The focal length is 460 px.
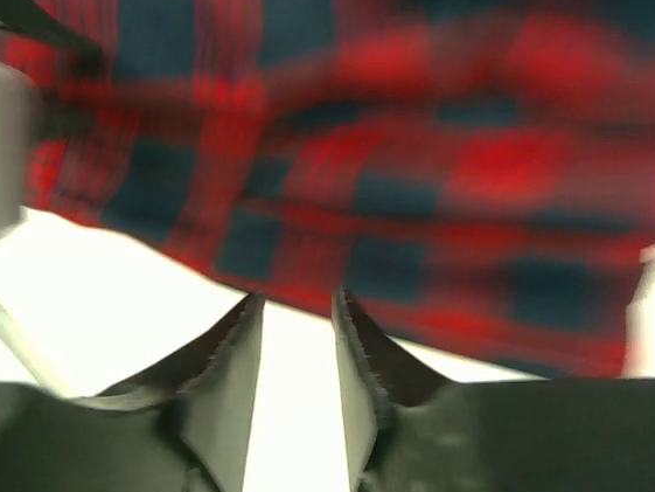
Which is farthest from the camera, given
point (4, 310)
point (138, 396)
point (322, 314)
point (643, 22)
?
point (4, 310)

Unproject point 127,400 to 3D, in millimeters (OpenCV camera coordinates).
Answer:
(-29, 22, 65)

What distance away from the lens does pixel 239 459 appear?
0.331 ft

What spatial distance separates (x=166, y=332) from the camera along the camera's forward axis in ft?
1.030

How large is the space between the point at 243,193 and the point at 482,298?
143 mm

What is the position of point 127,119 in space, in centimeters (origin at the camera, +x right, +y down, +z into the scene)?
(-11.9, -7.5, 27.1)

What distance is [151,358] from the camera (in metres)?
0.322

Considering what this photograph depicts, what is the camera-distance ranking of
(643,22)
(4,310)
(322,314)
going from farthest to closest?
(4,310) > (322,314) > (643,22)

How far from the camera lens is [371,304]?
24.5 cm

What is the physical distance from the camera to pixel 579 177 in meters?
0.202

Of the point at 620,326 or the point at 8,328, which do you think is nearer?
the point at 620,326

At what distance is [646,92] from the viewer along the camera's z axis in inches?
7.54

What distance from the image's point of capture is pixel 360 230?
0.250 m

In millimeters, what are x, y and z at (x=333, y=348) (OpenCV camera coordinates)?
(3, 60, 271)

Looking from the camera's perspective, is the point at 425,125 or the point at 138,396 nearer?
the point at 138,396

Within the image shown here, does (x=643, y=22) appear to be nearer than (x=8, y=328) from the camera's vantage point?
Yes

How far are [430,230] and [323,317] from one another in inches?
2.98

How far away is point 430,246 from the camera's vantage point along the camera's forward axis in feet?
0.772

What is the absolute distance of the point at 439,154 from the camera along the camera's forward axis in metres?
0.224

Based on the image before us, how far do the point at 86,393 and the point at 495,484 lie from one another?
0.388 meters

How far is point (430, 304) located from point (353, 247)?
0.050 m

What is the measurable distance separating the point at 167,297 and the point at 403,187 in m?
0.179
